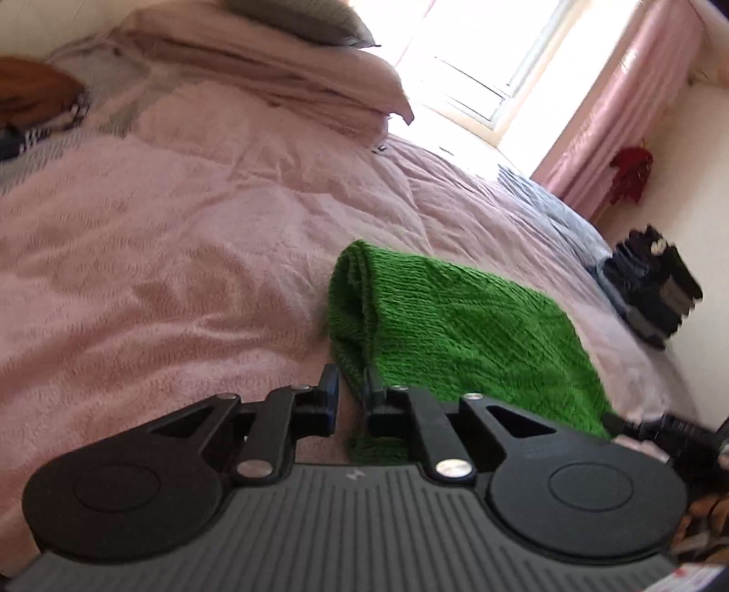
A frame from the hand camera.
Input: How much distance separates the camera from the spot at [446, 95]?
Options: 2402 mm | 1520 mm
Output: 2402 mm
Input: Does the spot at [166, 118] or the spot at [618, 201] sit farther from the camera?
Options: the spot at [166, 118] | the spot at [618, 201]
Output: the spot at [618, 201]
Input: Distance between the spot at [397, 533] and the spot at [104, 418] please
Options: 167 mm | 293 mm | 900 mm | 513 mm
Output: 167 mm
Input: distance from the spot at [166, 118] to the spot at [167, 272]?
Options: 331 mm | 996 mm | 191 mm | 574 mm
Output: 331 mm
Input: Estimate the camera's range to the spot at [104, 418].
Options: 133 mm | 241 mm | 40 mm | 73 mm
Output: 133 mm
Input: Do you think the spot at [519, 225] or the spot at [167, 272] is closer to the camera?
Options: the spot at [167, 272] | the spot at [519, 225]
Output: the spot at [167, 272]
